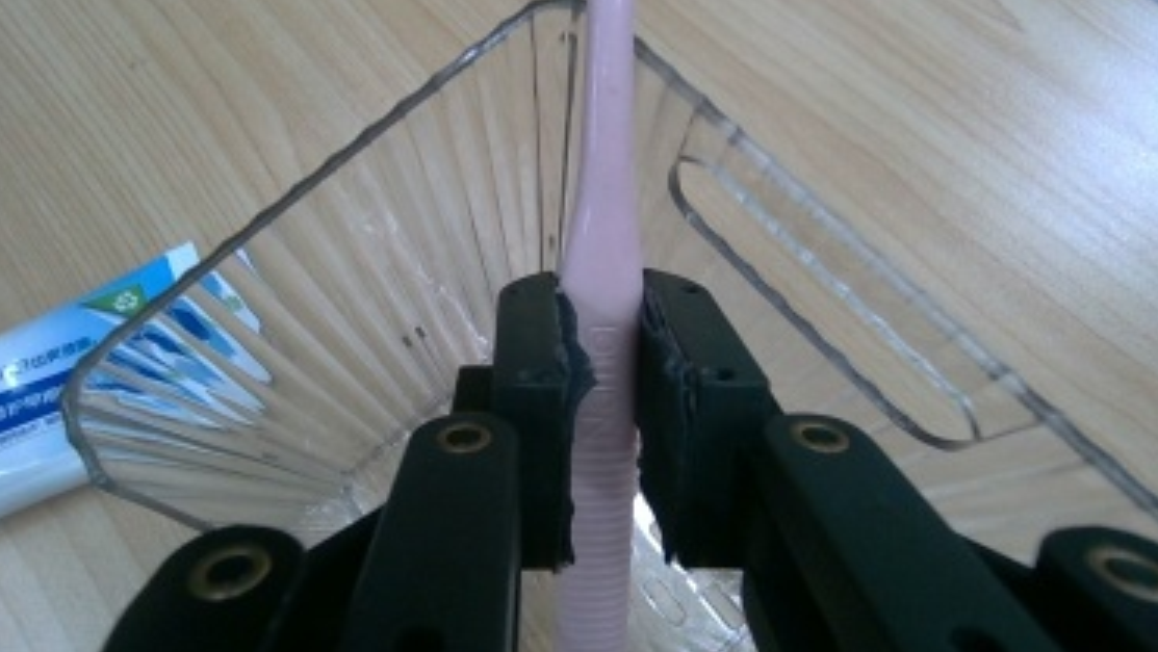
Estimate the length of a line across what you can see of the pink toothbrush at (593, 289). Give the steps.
Actual size ≈ 1.1 cm
Opposite edges: (563, 289), (641, 290)
Apparent size = √((641 − 563)² + (290 − 289)²) = 78 px
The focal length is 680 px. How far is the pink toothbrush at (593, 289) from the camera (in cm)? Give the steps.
Depth = focal length × actual size / apparent size = 680 × 1.1 / 78 = 9.6 cm
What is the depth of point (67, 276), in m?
0.209
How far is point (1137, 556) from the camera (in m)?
0.057
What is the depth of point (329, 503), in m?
0.187
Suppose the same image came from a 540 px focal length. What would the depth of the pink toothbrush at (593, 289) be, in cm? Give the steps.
Depth = focal length × actual size / apparent size = 540 × 1.1 / 78 = 7.6 cm
